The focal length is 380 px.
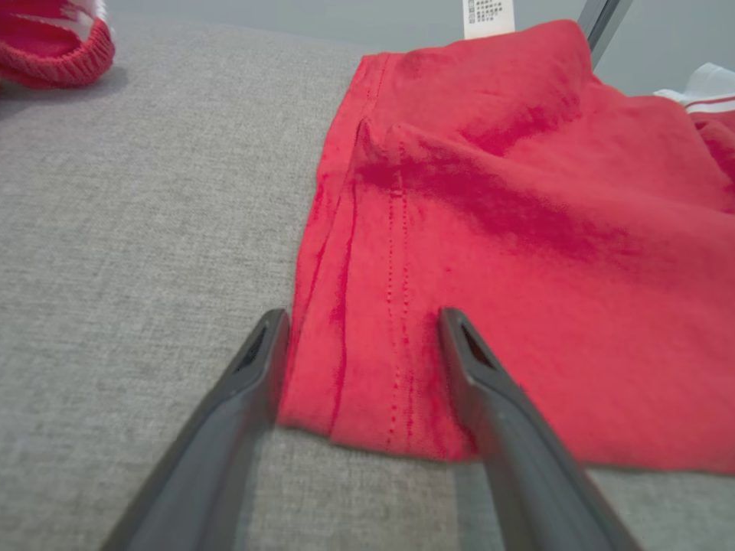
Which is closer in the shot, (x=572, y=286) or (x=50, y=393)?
(x=50, y=393)

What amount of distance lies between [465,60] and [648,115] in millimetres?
99

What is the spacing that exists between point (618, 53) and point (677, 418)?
2.058ft

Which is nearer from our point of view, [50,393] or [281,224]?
[50,393]

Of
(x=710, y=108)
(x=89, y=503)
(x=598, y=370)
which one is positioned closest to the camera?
(x=89, y=503)

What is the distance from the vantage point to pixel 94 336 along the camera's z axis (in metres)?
0.095

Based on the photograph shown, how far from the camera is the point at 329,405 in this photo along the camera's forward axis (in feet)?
0.291

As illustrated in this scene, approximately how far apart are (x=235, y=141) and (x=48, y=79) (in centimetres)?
8.7

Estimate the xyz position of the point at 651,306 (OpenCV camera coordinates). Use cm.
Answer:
(8.8, 1.0, 11.4)

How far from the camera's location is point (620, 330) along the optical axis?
108mm

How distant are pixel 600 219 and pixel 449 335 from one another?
6.8 cm

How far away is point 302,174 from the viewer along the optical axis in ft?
0.474

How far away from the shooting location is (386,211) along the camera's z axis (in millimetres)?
123

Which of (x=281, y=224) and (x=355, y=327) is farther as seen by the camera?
(x=281, y=224)

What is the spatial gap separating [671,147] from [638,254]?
0.095 meters

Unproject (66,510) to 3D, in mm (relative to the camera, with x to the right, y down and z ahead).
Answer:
(-60, 47, 74)

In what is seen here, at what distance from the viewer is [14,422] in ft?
0.265

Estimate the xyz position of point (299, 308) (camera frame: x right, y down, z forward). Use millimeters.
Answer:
(-19, 9, 104)

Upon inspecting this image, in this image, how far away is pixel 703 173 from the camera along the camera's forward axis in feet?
0.535

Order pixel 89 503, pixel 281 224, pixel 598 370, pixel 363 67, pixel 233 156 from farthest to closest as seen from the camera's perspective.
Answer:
pixel 363 67 → pixel 233 156 → pixel 281 224 → pixel 598 370 → pixel 89 503

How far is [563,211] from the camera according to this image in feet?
0.387

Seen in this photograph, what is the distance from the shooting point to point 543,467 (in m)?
0.061

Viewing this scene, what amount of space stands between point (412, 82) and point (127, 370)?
174 mm
